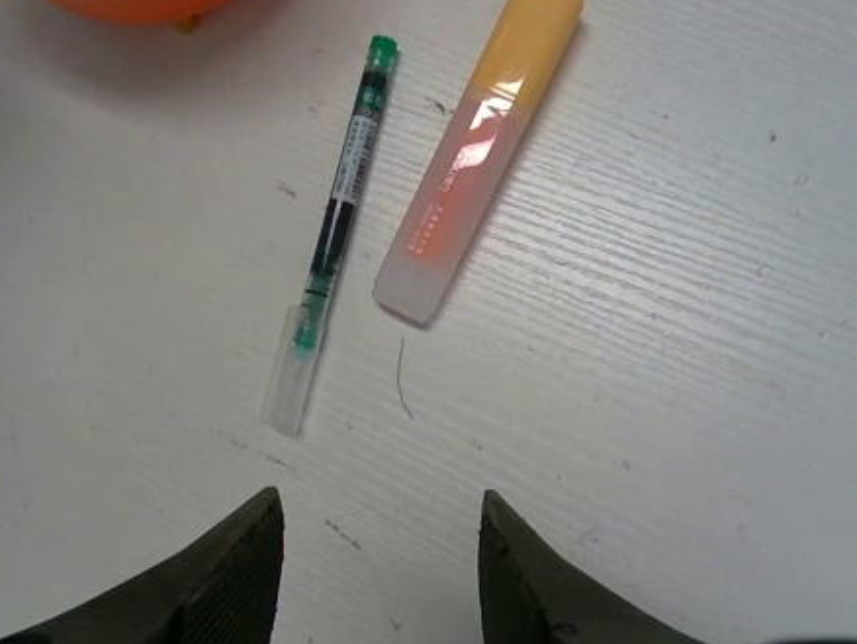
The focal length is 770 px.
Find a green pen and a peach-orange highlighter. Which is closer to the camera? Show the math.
Green pen: pixel (304, 323), depth ~ 27.0 cm
Peach-orange highlighter: pixel (539, 20), depth ~ 24.3 cm
Compare the depths: 24.3 < 27.0
Closer to the camera: peach-orange highlighter
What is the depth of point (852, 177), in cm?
23.8
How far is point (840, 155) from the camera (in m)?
0.239
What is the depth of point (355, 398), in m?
0.274
